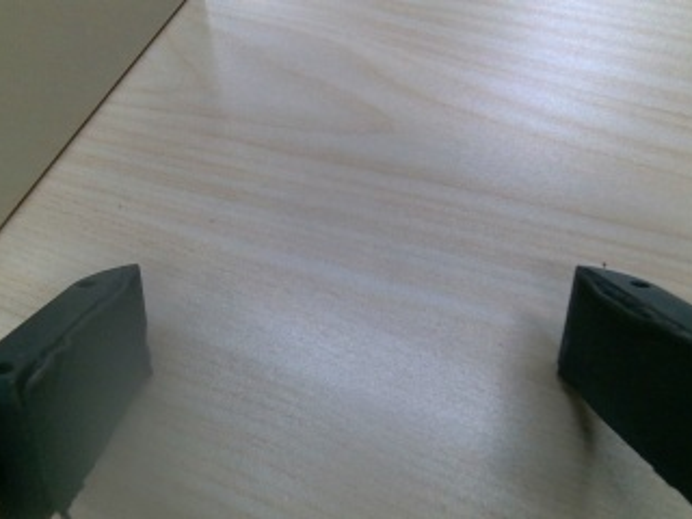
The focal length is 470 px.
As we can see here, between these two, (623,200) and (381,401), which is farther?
(623,200)

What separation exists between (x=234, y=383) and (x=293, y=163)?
0.219ft

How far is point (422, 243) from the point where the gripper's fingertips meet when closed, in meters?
0.03

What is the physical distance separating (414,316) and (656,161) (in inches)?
3.63

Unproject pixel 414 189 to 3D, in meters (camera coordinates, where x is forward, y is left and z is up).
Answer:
(0.137, -0.019, 0.020)

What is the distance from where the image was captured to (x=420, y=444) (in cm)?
10.2

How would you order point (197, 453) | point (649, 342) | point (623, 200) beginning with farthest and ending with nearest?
1. point (623, 200)
2. point (197, 453)
3. point (649, 342)

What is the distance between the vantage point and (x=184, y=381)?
0.346 feet

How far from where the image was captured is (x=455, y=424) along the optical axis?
0.10m

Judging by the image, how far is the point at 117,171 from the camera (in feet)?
0.44

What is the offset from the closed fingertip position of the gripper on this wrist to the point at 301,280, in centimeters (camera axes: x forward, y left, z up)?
(0.7, 1.2, 0.1)

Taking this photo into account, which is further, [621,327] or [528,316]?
[528,316]

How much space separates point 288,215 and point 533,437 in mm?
80

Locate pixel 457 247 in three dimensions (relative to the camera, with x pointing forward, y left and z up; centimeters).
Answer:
(12.7, -2.9, 0.3)

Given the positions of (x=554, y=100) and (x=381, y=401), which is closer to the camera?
(x=381, y=401)

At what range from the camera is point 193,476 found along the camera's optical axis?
0.10 m

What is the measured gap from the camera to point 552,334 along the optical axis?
116mm

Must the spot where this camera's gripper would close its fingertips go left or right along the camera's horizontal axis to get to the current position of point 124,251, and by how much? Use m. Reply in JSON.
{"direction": "left", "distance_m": 0.060}

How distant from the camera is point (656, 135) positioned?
0.496ft

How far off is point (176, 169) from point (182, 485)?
0.09 metres

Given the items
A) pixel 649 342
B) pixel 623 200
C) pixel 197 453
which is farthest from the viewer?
pixel 623 200

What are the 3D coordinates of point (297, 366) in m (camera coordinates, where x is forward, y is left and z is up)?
(0.109, 0.011, -0.025)

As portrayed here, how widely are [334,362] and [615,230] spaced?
8.5cm

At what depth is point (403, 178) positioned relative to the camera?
0.454ft

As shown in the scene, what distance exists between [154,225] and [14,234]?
38 mm

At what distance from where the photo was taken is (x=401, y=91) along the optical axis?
6.17 inches

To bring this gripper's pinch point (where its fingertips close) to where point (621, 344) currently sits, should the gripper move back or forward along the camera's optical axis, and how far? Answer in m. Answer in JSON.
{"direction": "back", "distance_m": 0.039}
